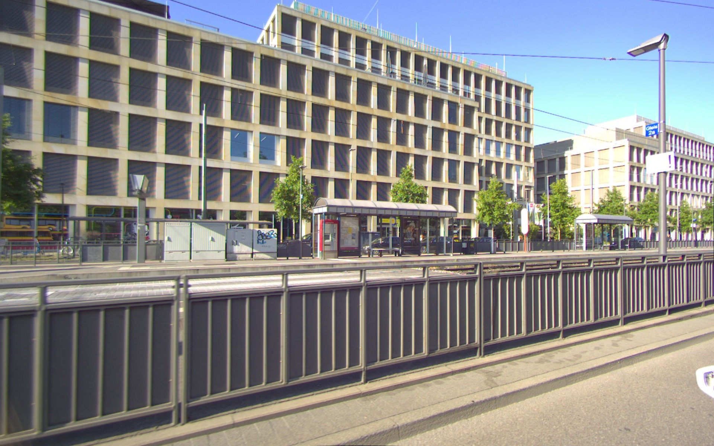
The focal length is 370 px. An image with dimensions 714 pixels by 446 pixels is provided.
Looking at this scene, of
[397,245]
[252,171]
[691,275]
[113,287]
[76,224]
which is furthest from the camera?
[252,171]

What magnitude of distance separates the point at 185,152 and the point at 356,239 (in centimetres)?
2083

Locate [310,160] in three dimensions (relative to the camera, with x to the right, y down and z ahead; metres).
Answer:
(-5.17, -6.68, 38.63)

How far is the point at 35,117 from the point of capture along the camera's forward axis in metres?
27.4

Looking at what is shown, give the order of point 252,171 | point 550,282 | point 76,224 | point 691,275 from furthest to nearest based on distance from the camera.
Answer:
point 252,171
point 76,224
point 691,275
point 550,282

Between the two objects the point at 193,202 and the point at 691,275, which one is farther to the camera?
the point at 193,202

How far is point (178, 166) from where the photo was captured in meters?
32.4

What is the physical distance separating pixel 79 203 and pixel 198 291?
26.6 meters

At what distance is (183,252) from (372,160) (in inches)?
1135

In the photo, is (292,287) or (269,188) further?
(269,188)

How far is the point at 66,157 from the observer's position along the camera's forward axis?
28504 mm

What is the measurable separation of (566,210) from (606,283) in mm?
48673

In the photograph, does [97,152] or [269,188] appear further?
[269,188]

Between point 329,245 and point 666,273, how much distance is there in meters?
14.5

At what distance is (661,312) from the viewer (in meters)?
5.93

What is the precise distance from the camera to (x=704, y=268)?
6928 millimetres

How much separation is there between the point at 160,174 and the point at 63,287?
23953 mm

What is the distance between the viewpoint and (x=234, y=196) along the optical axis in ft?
114

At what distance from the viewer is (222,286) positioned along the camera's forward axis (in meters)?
10.1

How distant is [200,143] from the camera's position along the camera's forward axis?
28561 mm

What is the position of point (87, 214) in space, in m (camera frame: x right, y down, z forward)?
(-17.97, -0.69, 24.17)

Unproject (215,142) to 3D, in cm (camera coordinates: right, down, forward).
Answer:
(-1339, -744, 3392)

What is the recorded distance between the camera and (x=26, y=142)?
2709cm
